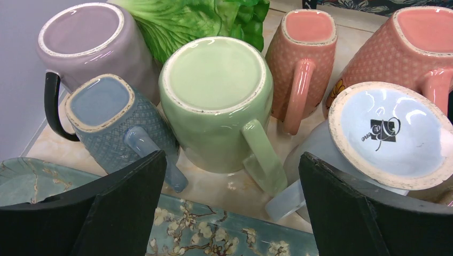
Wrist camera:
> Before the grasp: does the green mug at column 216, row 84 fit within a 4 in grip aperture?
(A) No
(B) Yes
B
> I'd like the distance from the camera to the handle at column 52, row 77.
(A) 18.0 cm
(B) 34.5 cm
A
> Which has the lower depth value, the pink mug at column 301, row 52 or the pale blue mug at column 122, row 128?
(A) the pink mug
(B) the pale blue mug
B
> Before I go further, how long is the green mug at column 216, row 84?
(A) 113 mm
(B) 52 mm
A
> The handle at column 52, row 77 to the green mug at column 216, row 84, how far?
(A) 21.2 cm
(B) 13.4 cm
B
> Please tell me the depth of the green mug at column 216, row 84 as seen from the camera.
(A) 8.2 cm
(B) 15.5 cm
B
